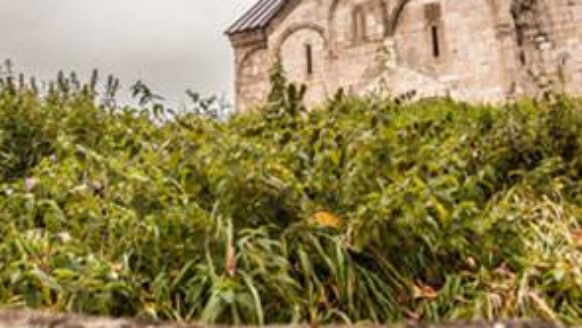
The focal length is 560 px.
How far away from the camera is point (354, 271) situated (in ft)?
8.75

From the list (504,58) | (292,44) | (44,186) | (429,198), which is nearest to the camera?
(429,198)

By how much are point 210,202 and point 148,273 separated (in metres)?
0.48

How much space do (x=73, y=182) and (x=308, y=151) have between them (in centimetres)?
147

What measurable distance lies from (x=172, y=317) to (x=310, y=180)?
976mm

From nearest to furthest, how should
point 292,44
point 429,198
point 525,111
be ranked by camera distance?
point 429,198 < point 525,111 < point 292,44

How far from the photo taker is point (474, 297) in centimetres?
273

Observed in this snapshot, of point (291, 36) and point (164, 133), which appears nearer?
point (164, 133)

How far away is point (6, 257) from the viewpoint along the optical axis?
116 inches

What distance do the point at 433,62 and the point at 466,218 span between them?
11.0 meters

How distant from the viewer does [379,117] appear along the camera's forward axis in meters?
3.75

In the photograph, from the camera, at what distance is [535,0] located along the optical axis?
14.0 meters

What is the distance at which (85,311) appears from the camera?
2.44m

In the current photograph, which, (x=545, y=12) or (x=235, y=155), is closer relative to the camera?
(x=235, y=155)

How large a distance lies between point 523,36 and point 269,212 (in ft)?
42.1

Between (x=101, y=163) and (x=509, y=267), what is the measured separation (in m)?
2.42

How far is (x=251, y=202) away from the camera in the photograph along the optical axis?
282 cm

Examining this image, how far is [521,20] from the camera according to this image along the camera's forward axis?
13867 millimetres

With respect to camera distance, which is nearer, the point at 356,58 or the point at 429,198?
the point at 429,198

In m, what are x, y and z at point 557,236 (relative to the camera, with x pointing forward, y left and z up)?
(3.13, -1.39, -0.36)

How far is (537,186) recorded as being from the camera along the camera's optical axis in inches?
158

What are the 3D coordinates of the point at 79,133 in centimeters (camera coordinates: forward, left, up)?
(479, 187, 28)

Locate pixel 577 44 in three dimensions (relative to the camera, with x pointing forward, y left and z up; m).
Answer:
(13.46, -6.70, 2.88)
